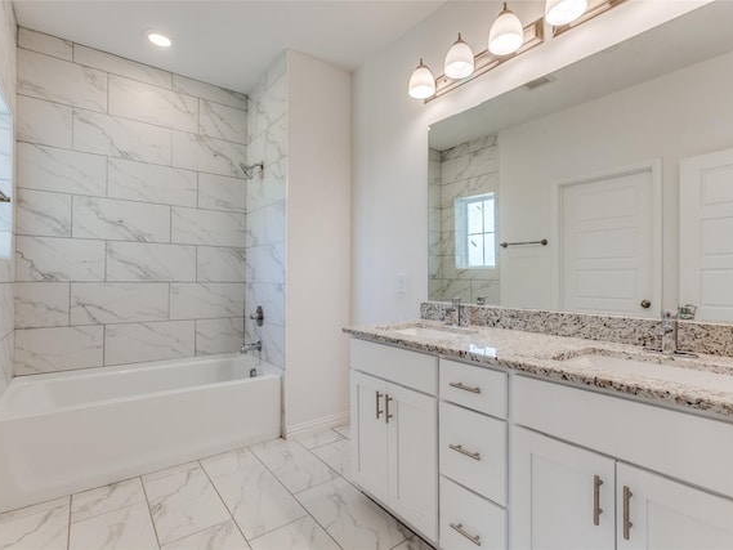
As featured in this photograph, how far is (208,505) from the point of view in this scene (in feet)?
6.05

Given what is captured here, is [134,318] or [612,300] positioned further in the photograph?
[134,318]

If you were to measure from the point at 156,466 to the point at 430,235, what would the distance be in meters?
2.07

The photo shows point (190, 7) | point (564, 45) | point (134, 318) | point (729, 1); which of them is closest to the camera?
point (729, 1)

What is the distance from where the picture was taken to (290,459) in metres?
2.31

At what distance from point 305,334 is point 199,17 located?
2.09 m

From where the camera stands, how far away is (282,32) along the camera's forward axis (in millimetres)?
2448

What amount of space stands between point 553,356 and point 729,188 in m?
0.77

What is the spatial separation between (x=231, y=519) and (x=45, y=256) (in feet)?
6.79

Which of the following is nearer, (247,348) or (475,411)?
(475,411)

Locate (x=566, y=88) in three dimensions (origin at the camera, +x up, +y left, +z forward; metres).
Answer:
(0.80, -0.86, 1.61)

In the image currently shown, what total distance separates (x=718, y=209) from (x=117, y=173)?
334 cm

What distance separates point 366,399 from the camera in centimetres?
175

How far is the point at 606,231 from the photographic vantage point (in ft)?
4.83

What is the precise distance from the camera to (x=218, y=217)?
3.16 m

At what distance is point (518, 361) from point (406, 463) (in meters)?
0.71

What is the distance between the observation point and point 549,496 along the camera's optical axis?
1066 mm

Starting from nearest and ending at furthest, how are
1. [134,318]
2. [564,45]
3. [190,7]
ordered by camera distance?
[564,45], [190,7], [134,318]

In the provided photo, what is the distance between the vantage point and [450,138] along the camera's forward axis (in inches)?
84.5

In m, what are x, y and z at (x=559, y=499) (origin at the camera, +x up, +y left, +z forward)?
(-0.62, -0.54, 1.04)

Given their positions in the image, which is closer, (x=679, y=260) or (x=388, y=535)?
(x=679, y=260)

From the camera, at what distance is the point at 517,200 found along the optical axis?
182 cm

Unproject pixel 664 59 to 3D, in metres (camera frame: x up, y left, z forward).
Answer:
(0.76, -1.06, 1.32)
